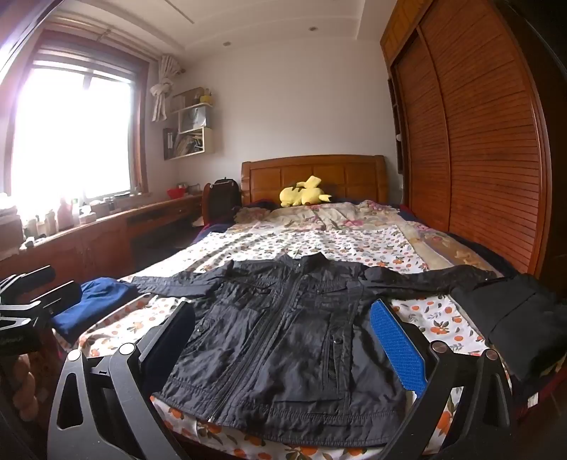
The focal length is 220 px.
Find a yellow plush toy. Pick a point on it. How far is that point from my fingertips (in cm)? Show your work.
Where the fingertips would meet: at (286, 300), depth ≈ 12.9 cm
Yellow plush toy: at (306, 194), depth ≈ 193.0 cm
Forward = object depth − fingertip depth = 193.0 − 12.9 = 180.1 cm
Right of the fingertips ≈ 19.1 cm
Down from the fingertips ≈ -45.9 cm
Distance = √(forward² + right² + down²) = √(180.1² + 19.1² + (-45.9)²) = 186.8 cm
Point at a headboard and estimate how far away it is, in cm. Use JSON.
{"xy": [347, 176], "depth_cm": 201.5}
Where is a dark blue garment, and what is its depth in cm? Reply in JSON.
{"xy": [103, 294], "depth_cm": 52.3}
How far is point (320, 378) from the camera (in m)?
0.287
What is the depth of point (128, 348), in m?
0.062
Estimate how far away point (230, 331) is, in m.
0.452
